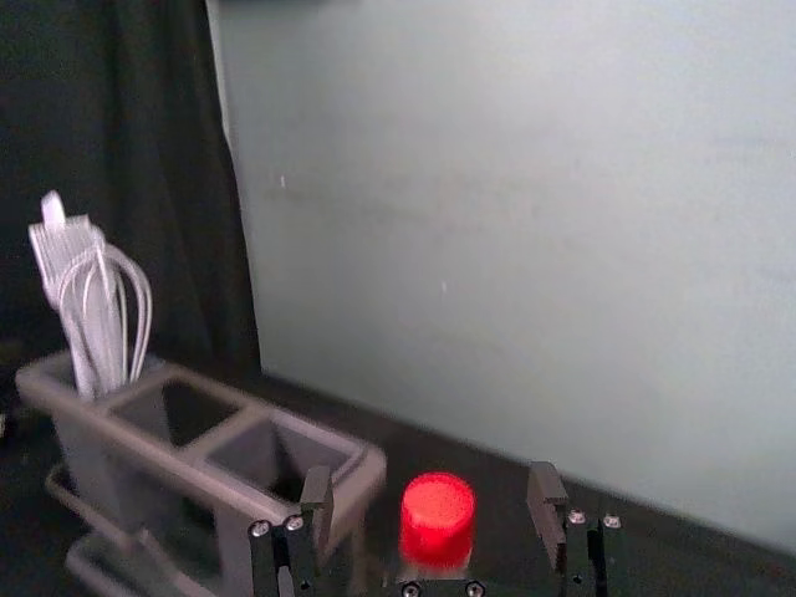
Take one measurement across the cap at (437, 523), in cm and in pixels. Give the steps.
Actual span ≈ 2.8 cm
Endpoints: (401, 522), (474, 525)
Span in pixels = √((474 − 401)² + (525 − 522)²) = 73 px
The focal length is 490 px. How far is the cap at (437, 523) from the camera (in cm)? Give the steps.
Depth = focal length × actual span / span in pixels = 490 × 2.8 / 73 = 18.8 cm
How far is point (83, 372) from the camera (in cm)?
30.5
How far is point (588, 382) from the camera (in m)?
0.732
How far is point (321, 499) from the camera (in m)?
0.140
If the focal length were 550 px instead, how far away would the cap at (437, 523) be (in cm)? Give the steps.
Depth = focal length × actual span / span in pixels = 550 × 2.8 / 73 = 21.1 cm
